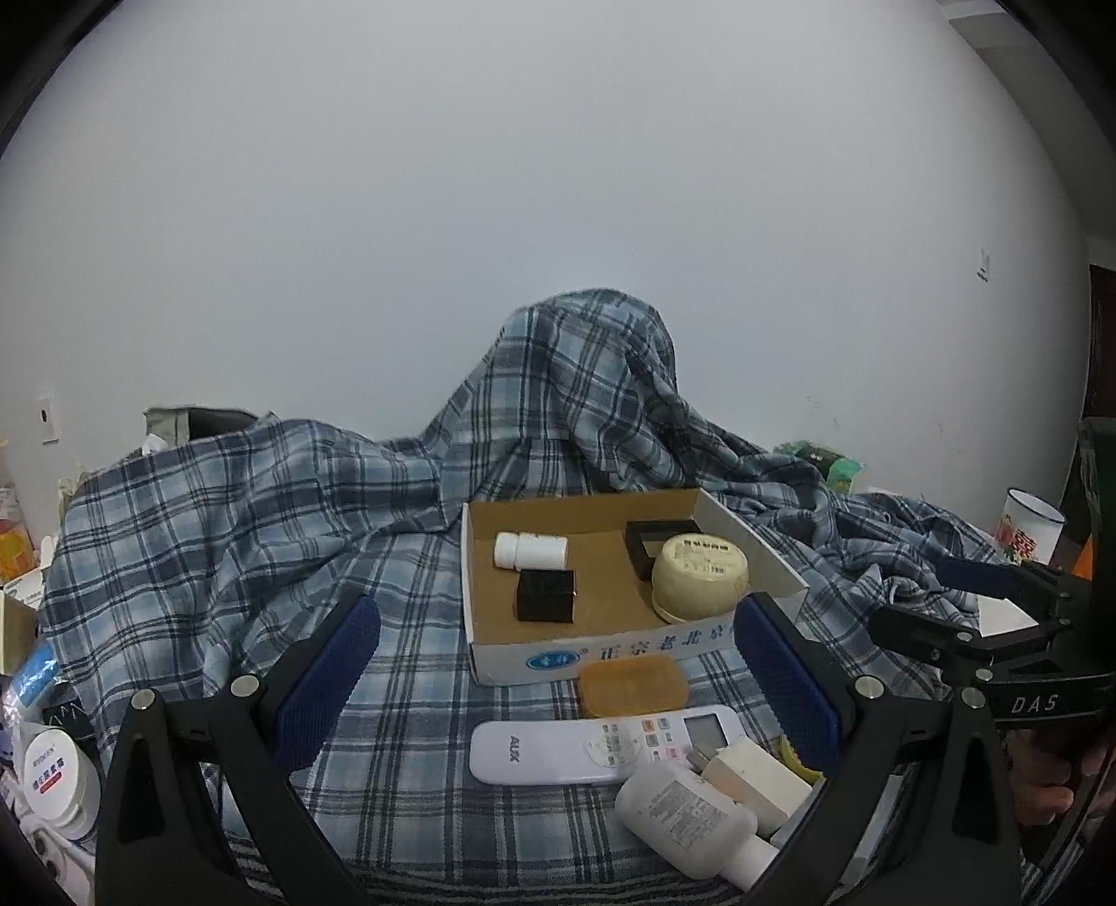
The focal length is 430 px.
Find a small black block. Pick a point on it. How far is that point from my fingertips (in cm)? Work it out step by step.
Where the fingertips would meet: at (557, 582), depth ≈ 13.1 cm
Small black block: at (544, 596), depth ≈ 28.6 cm
Forward = object depth - fingertip depth = 28.6 - 13.1 = 15.5 cm
Right of the fingertips ≈ -0.9 cm
Down from the fingertips ≈ 5.2 cm
Straight-line distance = sqrt(forward^2 + right^2 + down^2) = sqrt(15.5^2 + (-0.9)^2 + 5.2^2) = 16.4 cm
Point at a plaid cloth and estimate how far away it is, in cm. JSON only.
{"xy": [207, 555], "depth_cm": 25.5}
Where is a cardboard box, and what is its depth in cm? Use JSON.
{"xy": [614, 617], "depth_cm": 30.5}
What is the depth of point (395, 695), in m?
0.223
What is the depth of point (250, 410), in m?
0.448
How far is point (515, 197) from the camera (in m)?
0.435
